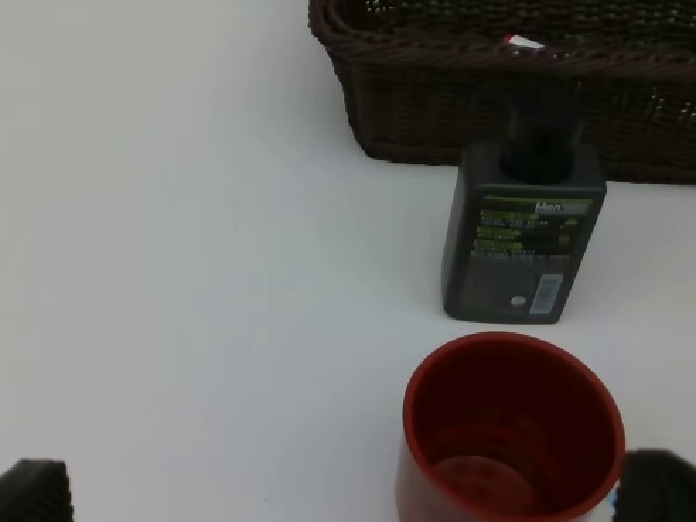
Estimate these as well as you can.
Would the red cup have to move leftward in the picture to reach its centre?
=> Yes
Hooking the red cup and towing it rightward across the picture would take it which way, away from the centre or toward the centre?
=> Away from the centre
